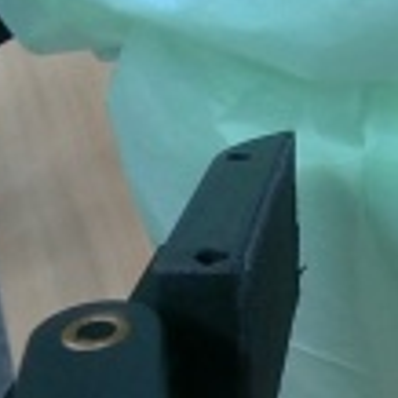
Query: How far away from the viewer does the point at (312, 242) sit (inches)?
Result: Roughly 5.0 in
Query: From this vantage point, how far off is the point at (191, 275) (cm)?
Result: Roughly 7.4 cm
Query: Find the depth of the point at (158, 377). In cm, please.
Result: Roughly 6.5 cm
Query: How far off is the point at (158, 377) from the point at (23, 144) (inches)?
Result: Roughly 16.4 in
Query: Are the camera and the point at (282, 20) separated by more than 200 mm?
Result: Nope
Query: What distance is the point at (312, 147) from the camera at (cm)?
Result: Roughly 12.1 cm
